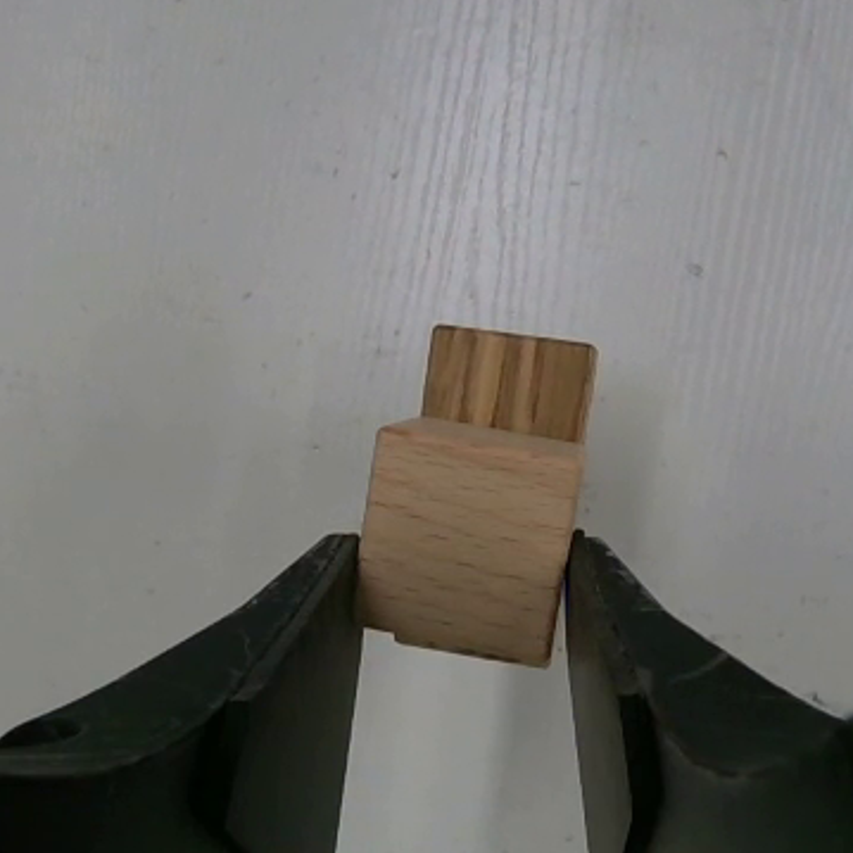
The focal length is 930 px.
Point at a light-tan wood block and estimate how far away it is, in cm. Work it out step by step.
Location: (471, 502)
Edges: (365, 522), (567, 556)
Size in pixels = √((567 − 365)² + (556 − 522)²) = 205 px
Real size ≈ 3.0 cm
Depth = focal length × real size ÷ size in pixels = 930 × 3.0 ÷ 205 = 13.6 cm
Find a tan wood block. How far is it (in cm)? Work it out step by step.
Location: (528, 383)
Edges: (429, 368), (591, 395)
Size in pixels = √((591 − 429)² + (395 − 368)²) = 164 px
Real size ≈ 2.9 cm
Depth = focal length × real size ÷ size in pixels = 930 × 2.9 ÷ 164 = 16.4 cm
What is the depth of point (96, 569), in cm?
29.1
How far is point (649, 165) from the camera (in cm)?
25.9
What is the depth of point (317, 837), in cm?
11.0
